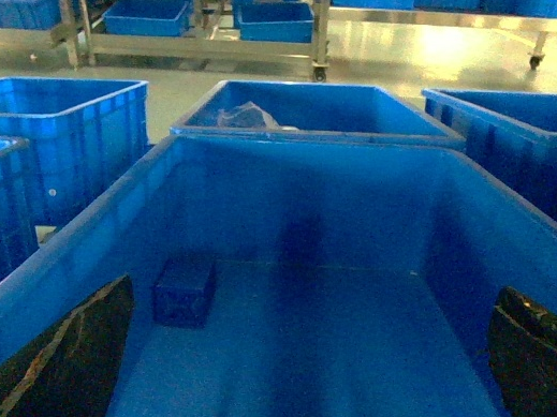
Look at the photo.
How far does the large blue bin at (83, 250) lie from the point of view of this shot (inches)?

The depth is 10.1 in.

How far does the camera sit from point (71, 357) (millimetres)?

Close to 77 mm.

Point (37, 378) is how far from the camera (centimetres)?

Estimated at 6.9 cm.

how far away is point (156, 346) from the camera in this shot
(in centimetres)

Approximately 39.3 cm.

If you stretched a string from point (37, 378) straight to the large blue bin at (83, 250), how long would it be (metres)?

Just about 0.203 m.

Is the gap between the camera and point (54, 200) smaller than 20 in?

no

